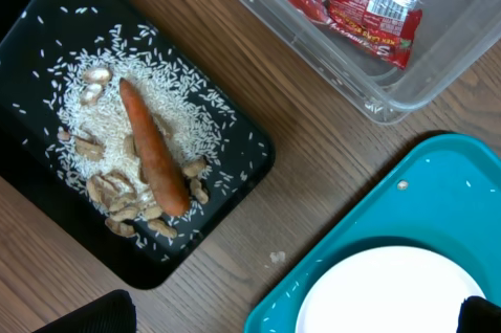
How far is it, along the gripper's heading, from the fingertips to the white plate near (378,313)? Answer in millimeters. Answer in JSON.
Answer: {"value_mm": 175}
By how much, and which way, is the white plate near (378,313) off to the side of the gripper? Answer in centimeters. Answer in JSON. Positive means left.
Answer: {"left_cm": -7.9}
